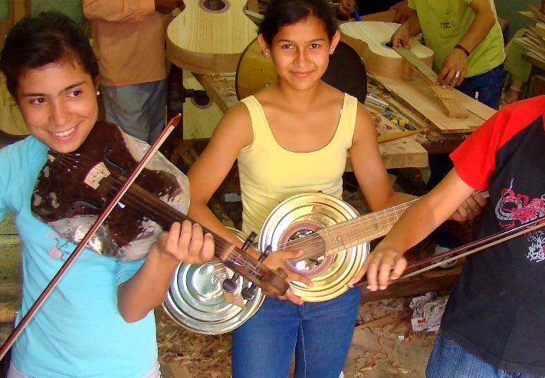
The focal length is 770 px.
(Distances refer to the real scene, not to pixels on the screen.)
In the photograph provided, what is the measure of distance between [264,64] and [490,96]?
168 cm

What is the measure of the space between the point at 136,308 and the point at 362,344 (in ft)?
7.98

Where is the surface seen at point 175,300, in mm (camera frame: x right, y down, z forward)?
(-322, 375, 2673)

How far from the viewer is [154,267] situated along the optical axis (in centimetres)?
192

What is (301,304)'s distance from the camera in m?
2.50

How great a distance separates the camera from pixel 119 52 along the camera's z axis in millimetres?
4647

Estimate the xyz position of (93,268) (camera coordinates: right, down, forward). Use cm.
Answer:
(-45, 20, 202)

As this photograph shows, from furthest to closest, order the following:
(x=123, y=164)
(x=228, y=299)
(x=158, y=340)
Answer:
(x=158, y=340) > (x=228, y=299) > (x=123, y=164)

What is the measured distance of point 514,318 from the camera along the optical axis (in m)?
2.11

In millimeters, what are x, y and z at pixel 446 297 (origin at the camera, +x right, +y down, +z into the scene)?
(989, 615, 4366)

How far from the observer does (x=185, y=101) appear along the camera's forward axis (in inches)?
241

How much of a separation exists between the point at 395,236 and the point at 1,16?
20.1ft

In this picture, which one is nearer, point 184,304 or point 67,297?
point 67,297

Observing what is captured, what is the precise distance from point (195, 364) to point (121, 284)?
2085 millimetres

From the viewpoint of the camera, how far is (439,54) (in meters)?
4.62

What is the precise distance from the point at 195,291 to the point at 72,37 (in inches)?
40.7

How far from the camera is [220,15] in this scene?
15.9 feet

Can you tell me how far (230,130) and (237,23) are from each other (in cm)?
242

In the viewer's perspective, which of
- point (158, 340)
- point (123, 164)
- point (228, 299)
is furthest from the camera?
point (158, 340)

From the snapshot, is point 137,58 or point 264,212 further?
point 137,58

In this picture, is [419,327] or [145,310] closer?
[145,310]

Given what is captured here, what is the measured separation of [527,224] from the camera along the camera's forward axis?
197 cm

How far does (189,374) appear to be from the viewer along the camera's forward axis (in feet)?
12.9
